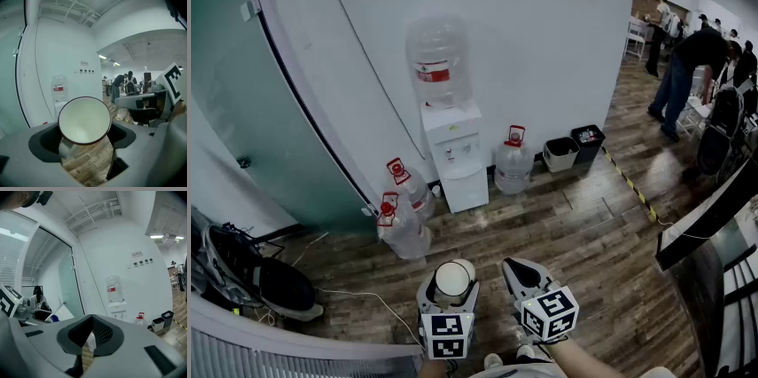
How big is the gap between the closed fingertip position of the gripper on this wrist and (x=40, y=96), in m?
1.067

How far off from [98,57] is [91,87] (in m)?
1.045

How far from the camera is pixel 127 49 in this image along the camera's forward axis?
2994 millimetres

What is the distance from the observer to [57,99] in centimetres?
78.9

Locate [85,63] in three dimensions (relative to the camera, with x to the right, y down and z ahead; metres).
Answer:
(-0.201, -0.774, 1.295)

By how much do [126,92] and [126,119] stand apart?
99.8 centimetres

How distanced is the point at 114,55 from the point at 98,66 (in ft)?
12.696

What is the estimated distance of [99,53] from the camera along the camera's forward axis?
1.637 m

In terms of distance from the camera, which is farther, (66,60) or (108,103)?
(108,103)

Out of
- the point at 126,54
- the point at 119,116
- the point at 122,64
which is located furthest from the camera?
the point at 122,64

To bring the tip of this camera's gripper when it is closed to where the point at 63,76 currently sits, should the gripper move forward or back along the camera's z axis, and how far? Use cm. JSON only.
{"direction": "forward", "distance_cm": 66.8}

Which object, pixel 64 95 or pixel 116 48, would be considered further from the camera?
pixel 116 48

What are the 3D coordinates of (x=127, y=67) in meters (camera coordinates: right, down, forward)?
(3.397, -2.508, 4.811)

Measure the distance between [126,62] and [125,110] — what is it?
501.6 cm

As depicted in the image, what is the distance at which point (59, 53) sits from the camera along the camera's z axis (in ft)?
2.725

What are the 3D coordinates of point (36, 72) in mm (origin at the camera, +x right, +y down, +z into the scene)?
(-942, -358, 598)

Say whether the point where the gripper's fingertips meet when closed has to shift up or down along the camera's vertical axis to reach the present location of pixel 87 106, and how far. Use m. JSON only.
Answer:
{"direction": "up", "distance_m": 0.029}

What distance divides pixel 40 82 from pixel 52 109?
1.778 ft

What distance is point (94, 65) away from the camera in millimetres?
1516

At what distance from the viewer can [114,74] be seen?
527.7 centimetres

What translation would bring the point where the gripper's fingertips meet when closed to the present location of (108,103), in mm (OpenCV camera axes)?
(822, 458, 2809)

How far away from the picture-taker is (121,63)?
200.52 inches

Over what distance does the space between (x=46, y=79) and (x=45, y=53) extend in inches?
20.47

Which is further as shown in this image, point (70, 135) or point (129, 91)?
point (129, 91)

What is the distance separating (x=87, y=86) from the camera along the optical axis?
4.641ft

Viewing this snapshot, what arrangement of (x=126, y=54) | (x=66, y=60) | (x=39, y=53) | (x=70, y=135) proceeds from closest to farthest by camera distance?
(x=70, y=135), (x=39, y=53), (x=66, y=60), (x=126, y=54)

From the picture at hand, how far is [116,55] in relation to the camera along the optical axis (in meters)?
4.077
